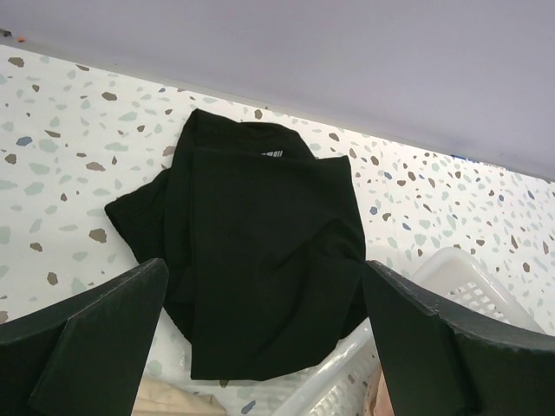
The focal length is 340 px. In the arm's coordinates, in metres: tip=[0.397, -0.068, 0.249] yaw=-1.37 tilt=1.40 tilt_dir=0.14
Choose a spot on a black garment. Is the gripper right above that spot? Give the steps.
Black garment: at (257, 233)
Where the gripper would land: (207, 344)
Error right in the picture ≈ 0.038 m
Error up in the picture ≈ 0.110 m
Picture right, in the arm's axes = (cos(yaw), sin(yaw)) = (cos(-1.37), sin(-1.37)) = (0.199, -0.980)
Picture up, in the arm's axes = (-sin(yaw), cos(yaw)) = (0.980, 0.199)
Move = error right × picture right + error up × picture up = 0.038 × (0.199, -0.980) + 0.110 × (0.980, 0.199) = (0.115, -0.015) m
Target = tip + move = (0.397, -0.068) + (0.115, -0.015) = (0.512, -0.083) m
Distance to move = √(0.115² + (-0.015)²) = 0.116 m
Lined up (within 0.02 m)? 0.116 ≥ 0.02, so no
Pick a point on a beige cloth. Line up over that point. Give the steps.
Beige cloth: at (157, 399)
Where the gripper would land: (207, 344)
Error right in the picture ≈ -0.036 m
Error up in the picture ≈ -0.044 m
Picture right, in the arm's axes = (cos(yaw), sin(yaw)) = (cos(-1.37), sin(-1.37)) = (0.199, -0.980)
Picture up, in the arm's axes = (-sin(yaw), cos(yaw)) = (0.980, 0.199)
Move = error right × picture right + error up × picture up = -0.036 × (0.199, -0.980) + (-0.044) × (0.980, 0.199) = (-0.050, 0.027) m
Target = tip + move = (0.397, -0.068) + (-0.050, 0.027) = (0.347, -0.041) m
Distance to move = √((-0.050)² + 0.027²) = 0.057 m
Lined up to begin with (within 0.02 m)? 0.057 ≥ 0.02, so no
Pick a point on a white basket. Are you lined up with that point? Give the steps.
White basket: at (334, 390)
Where the gripper would land: (207, 344)
Error right in the picture ≈ 0.143 m
Error up in the picture ≈ -0.034 m
Picture right, in the arm's axes = (cos(yaw), sin(yaw)) = (cos(-1.37), sin(-1.37)) = (0.199, -0.980)
Picture up, in the arm's axes = (-sin(yaw), cos(yaw)) = (0.980, 0.199)
Move = error right × picture right + error up × picture up = 0.143 × (0.199, -0.980) + (-0.034) × (0.980, 0.199) = (-0.005, -0.147) m
Target = tip + move = (0.397, -0.068) + (-0.005, -0.147) = (0.392, -0.215) m
Distance to move = √((-0.005)² + (-0.147)²) = 0.147 m
Lined up (within 0.02 m)? 0.147 ≥ 0.02, so no
